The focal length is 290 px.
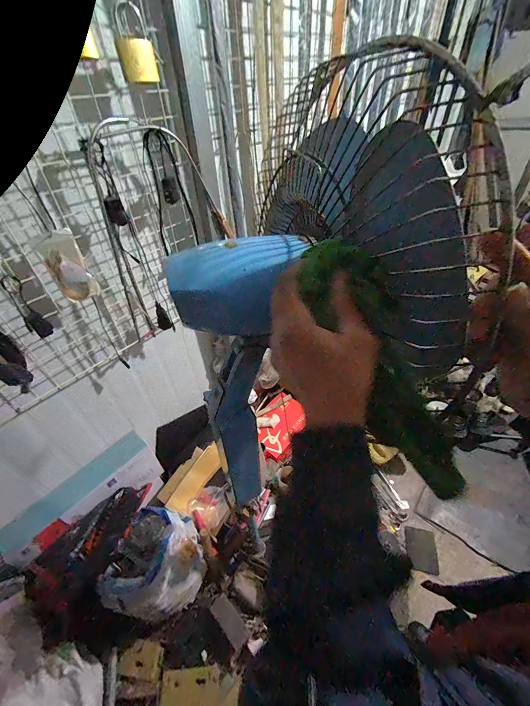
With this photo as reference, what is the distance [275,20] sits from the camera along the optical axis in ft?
2.374

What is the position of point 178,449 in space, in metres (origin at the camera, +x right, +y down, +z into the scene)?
(-0.342, 0.387, 1.138)

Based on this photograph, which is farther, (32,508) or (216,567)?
(216,567)

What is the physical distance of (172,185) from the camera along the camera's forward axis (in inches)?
28.10

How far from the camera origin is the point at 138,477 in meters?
0.973

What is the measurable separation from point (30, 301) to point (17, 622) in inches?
30.38

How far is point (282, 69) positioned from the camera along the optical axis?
0.816 meters

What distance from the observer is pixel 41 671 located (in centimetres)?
70.4

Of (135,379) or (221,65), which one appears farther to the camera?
(135,379)

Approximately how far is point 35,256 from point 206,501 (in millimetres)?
952

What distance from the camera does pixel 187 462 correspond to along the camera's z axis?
1145 mm

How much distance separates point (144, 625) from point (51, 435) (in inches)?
26.39

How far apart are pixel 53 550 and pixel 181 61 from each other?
46.42 inches

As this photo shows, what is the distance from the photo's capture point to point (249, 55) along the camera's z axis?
0.728m

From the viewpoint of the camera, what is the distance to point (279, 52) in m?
0.775

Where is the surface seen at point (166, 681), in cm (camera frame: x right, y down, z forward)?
(-29.2, 97.3, 83.7)

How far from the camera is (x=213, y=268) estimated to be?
0.330 metres

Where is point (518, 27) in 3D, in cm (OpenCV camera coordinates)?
(138.3, -177.9, 166.4)

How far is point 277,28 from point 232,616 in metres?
1.674

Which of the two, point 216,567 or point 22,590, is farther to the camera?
point 216,567

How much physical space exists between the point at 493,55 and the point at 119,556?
3.110m

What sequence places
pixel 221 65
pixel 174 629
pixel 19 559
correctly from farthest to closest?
pixel 174 629 → pixel 19 559 → pixel 221 65

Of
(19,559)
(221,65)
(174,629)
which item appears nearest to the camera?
(221,65)
